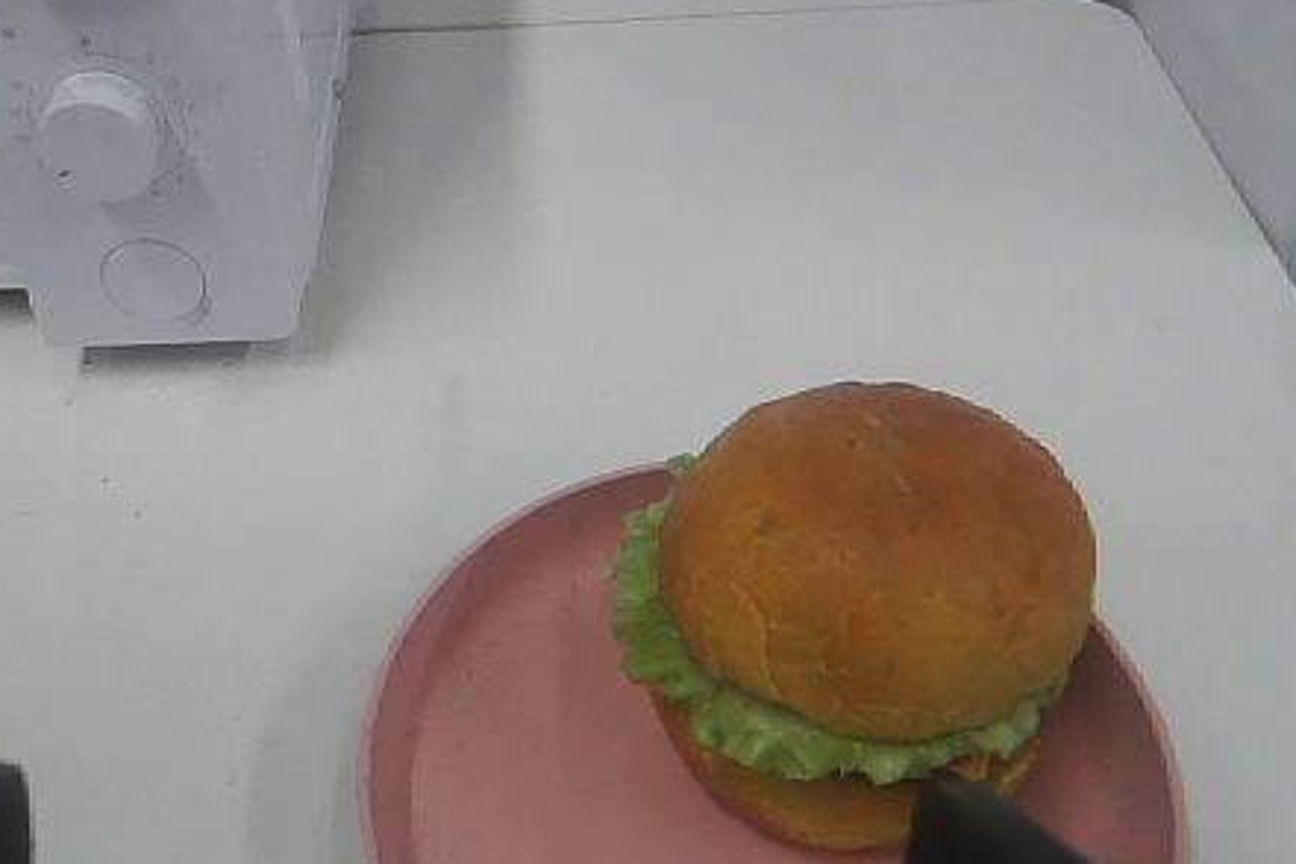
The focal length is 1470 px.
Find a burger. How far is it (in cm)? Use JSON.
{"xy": [850, 592], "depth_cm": 33.5}
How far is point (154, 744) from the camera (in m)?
0.429
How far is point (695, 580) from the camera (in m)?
0.356
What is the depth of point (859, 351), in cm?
52.1
